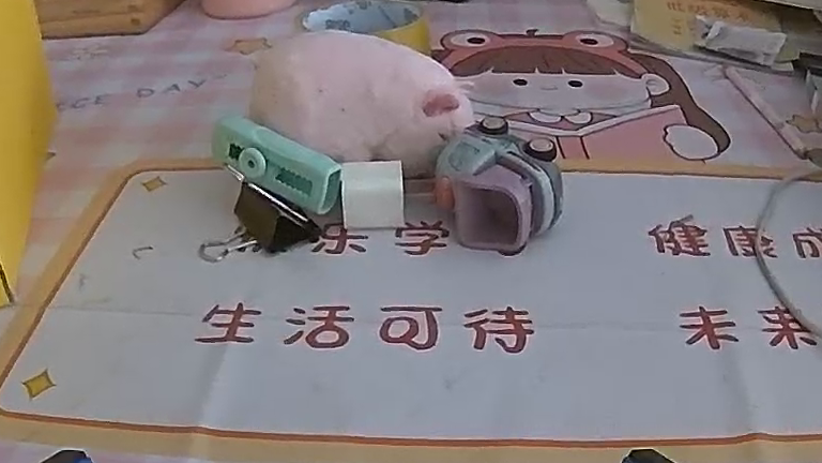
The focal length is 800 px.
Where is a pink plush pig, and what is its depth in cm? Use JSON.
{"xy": [355, 96], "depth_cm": 37.1}
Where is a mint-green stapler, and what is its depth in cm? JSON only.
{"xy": [275, 166], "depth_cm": 36.6}
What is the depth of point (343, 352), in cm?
31.0
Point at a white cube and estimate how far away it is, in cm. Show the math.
Location: (374, 193)
Edges: (370, 162), (374, 229)
Size in the image = √((374 - 370)² + (229 - 162)²) = 67 px
Real size ≈ 3.1 cm
Depth = focal length · real size / size in the image = 800 · 3.1 / 67 = 37.0 cm
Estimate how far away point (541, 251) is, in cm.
35.7
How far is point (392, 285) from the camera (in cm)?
34.3
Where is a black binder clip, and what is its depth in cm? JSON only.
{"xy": [270, 225], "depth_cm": 36.3}
